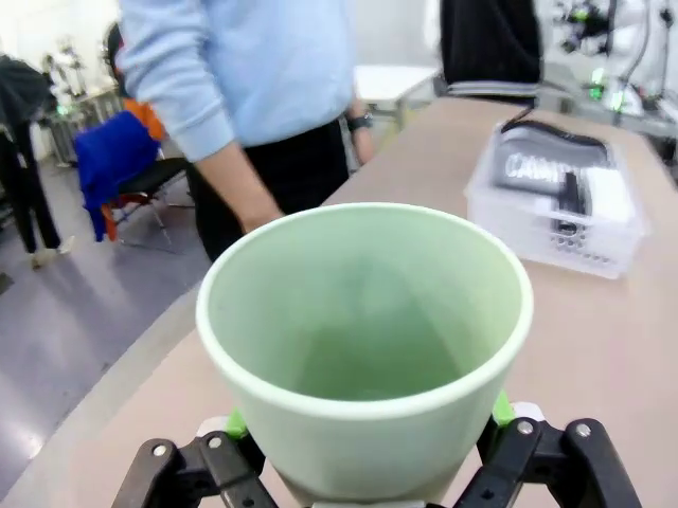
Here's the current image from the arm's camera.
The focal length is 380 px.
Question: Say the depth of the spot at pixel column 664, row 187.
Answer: 54.1 cm.

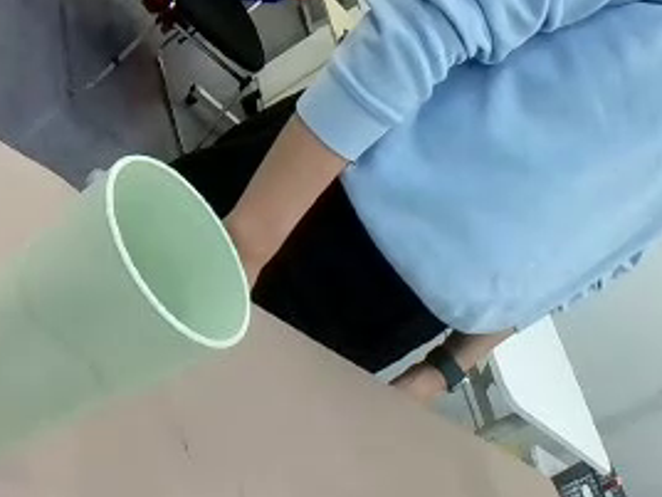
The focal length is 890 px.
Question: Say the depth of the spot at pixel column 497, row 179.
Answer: 83.4 cm.

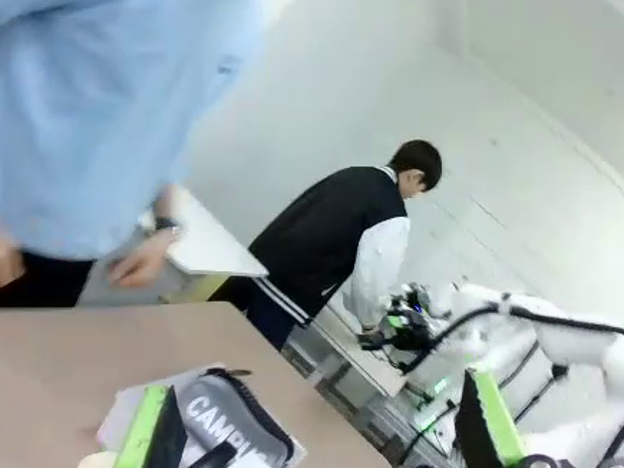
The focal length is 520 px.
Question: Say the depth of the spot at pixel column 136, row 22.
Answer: 61.5 cm.

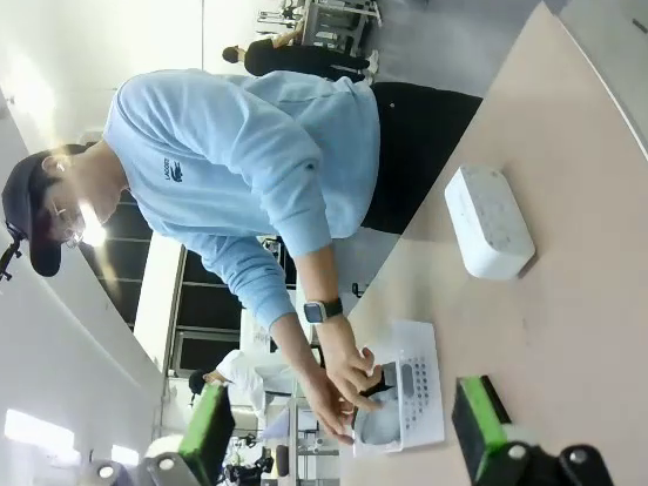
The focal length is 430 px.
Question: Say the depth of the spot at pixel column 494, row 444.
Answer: 10.3 cm.

